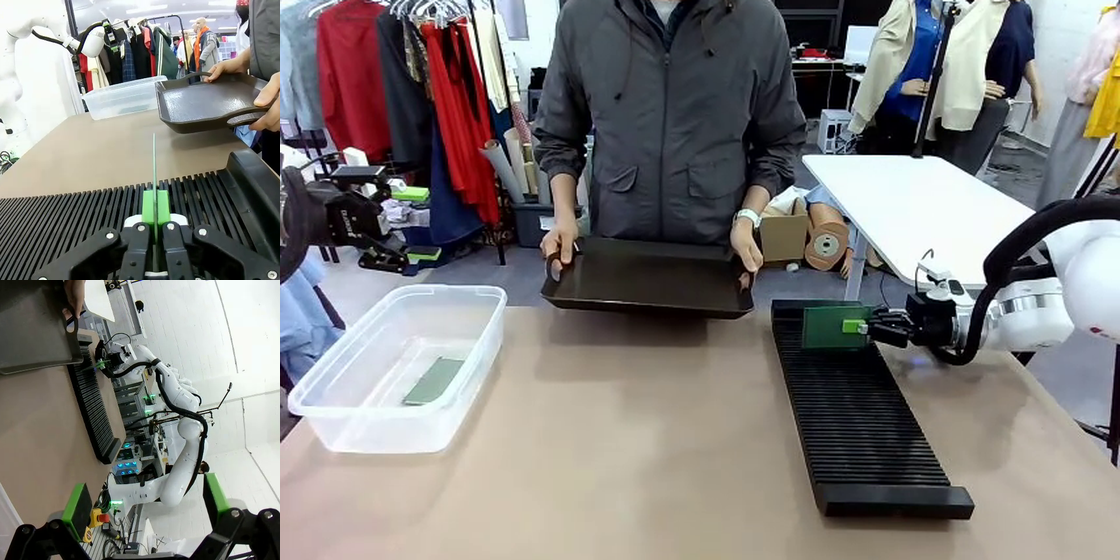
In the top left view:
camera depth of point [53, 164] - 0.462 metres
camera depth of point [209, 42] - 2.864 metres
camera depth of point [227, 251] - 0.086 metres
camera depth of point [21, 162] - 0.530 metres
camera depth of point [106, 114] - 0.783 metres
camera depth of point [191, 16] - 5.725 metres
